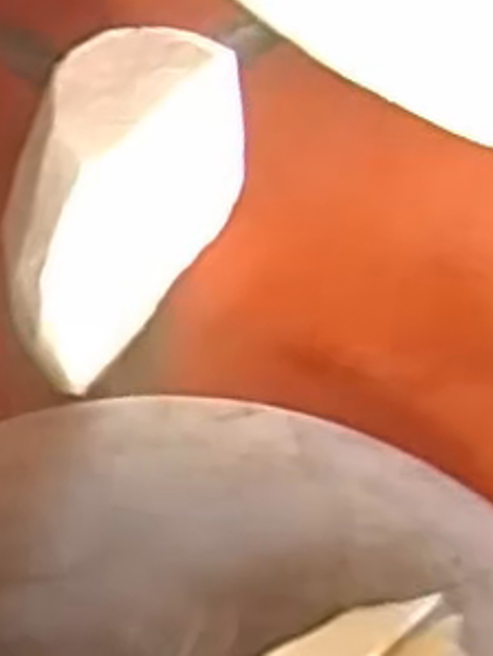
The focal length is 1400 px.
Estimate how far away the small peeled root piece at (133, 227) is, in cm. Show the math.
Opposite edges: (188, 30), (60, 391)
Physical size ≈ 11.6 cm
Apparent size = sqrt((188 - 60)^2 + (391 - 30)^2) = 383 px
Distance from the camera = focal length * physical size / apparent size = 1400 * 11.6 / 383 = 42.4 cm
